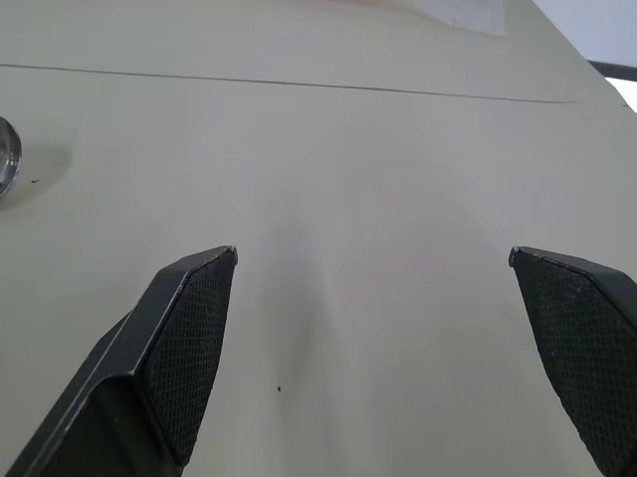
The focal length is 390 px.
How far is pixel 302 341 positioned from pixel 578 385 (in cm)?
8.8

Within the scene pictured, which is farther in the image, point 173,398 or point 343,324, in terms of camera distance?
point 343,324

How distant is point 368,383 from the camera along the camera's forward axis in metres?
0.135

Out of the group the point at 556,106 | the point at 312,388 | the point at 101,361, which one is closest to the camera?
the point at 101,361

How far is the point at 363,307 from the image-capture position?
6.10 inches

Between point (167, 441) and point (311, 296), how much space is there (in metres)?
0.096

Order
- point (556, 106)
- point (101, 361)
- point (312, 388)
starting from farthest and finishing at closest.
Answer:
point (556, 106) → point (312, 388) → point (101, 361)

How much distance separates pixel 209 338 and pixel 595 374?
2.84 inches

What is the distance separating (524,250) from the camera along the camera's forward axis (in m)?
0.095

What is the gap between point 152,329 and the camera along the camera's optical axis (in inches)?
2.40

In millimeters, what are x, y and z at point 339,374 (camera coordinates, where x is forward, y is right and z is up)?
(137, 9, -47)

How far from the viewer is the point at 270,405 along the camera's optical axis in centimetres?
12.6

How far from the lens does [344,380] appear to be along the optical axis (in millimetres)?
136

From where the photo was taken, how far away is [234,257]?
0.100 meters

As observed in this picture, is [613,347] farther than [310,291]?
No

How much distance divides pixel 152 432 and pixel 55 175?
0.548ft

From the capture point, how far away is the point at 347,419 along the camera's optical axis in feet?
0.415

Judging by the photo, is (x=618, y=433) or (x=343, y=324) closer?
(x=618, y=433)

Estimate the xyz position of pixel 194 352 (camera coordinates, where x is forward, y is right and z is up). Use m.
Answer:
(0.073, -0.022, -0.021)

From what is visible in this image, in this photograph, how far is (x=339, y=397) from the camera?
0.131 m

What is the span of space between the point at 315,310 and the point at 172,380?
3.59 inches

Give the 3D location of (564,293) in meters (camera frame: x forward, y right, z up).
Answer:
(0.079, 0.050, -0.011)

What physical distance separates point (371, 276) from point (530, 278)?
0.078m
